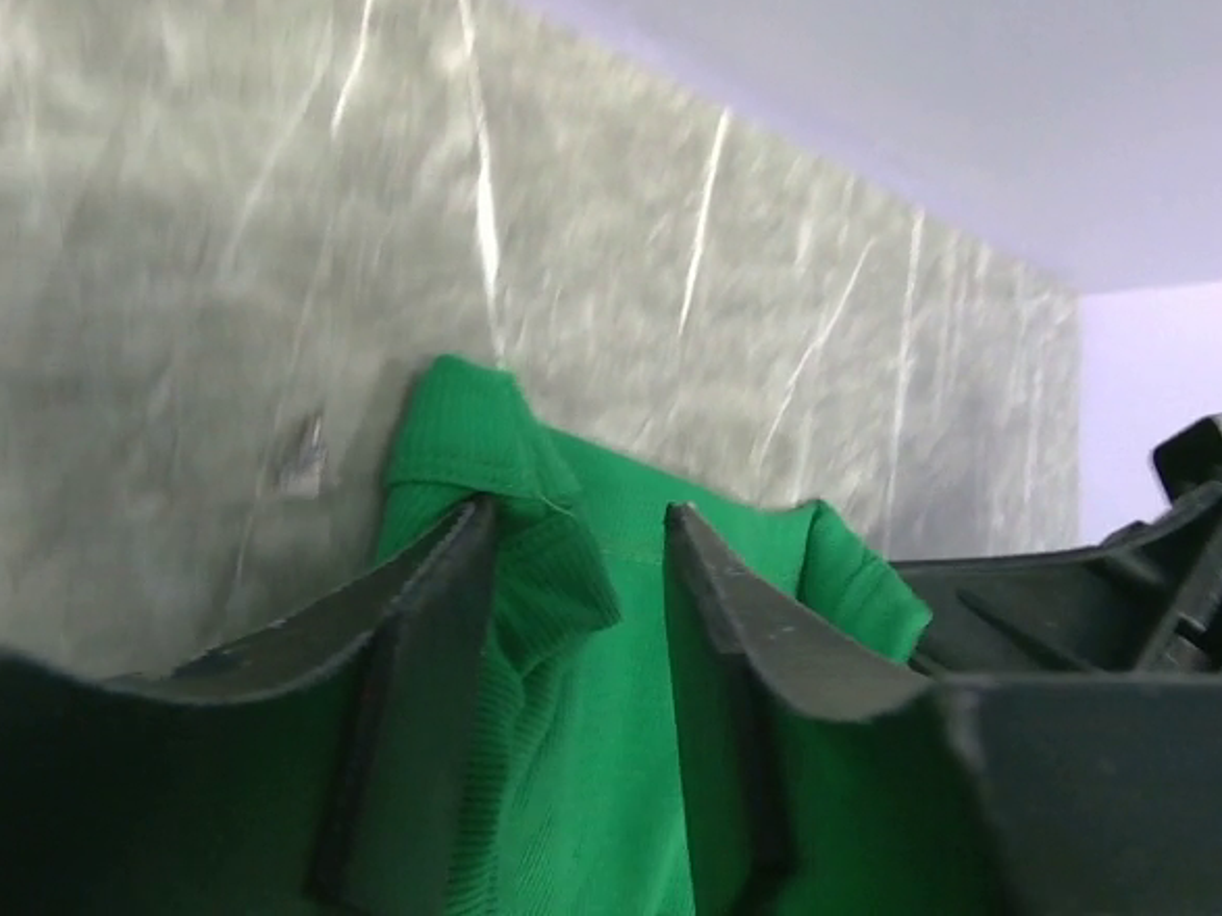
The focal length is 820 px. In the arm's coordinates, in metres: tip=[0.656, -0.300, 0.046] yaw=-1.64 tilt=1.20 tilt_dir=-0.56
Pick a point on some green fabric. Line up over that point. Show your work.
Green fabric: pixel (573, 827)
Spot straight below the gripper: (535, 516)
Gap right in the picture ≈ 0.023 m
Gap up in the picture ≈ -0.068 m
Picture right, in the arm's axes = (cos(yaw), sin(yaw)) = (cos(-1.64), sin(-1.64)) = (-0.069, -0.998)
Picture up, in the arm's axes = (-sin(yaw), cos(yaw)) = (0.998, -0.069)
Move = gap right * picture right + gap up * picture up = 0.023 * (-0.069, -0.998) + (-0.068) * (0.998, -0.069) = (-0.069, -0.018) m
Target = tip + move = (0.656, -0.300) + (-0.069, -0.018) = (0.587, -0.318) m
Length of the move = sqrt((-0.069)^2 + (-0.018)^2) = 0.071 m
Already lined up (within 0.02 m)? 0.071 >= 0.02, so no
